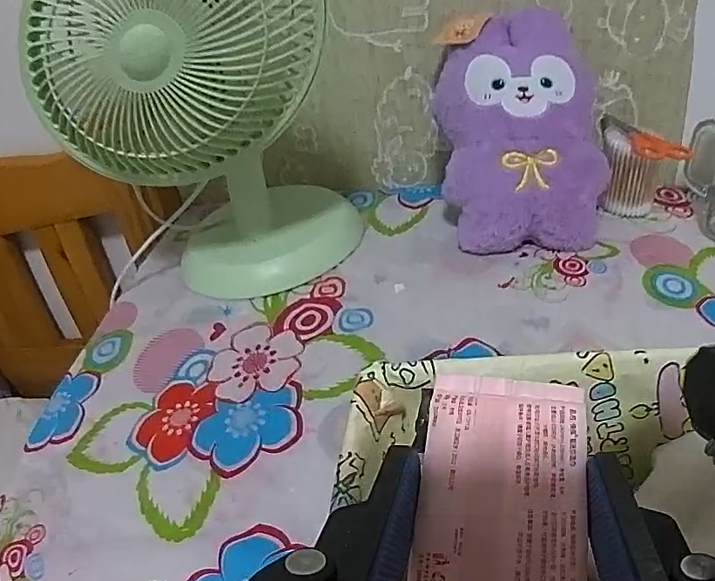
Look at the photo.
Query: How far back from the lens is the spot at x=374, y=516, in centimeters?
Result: The spot at x=374, y=516 sits about 9.1 centimeters away.
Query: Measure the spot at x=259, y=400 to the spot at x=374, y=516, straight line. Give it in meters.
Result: I'd say 0.255 meters.
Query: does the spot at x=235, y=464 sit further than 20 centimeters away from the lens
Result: yes
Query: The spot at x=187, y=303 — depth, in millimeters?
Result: Its depth is about 440 millimeters.
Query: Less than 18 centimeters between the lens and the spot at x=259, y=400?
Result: no
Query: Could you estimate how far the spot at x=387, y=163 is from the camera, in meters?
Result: Maybe 0.551 meters.
